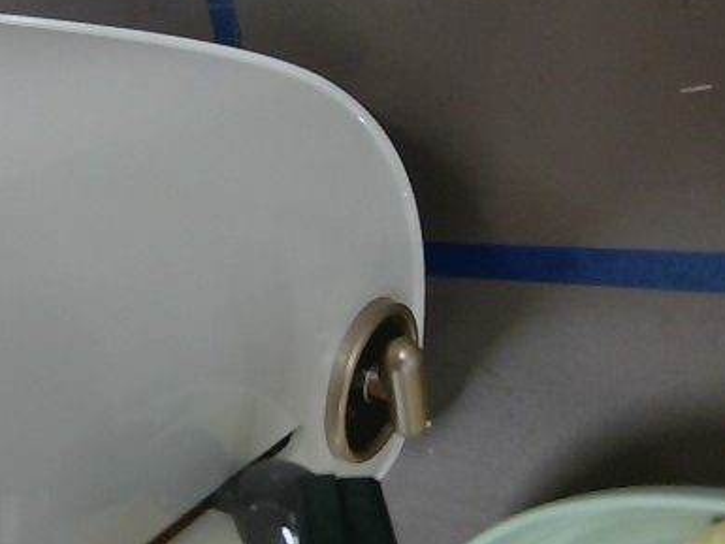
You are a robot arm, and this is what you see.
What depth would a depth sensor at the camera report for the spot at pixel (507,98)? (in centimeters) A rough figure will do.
21 cm

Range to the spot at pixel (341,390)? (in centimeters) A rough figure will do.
19 cm

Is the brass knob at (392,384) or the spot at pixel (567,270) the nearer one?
the brass knob at (392,384)

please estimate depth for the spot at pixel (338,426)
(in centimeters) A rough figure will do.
19 cm

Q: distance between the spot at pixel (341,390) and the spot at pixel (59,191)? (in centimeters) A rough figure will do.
7 cm

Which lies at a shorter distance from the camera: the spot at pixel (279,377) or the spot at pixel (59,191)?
the spot at pixel (59,191)

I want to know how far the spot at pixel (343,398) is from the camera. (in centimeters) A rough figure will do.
19 cm

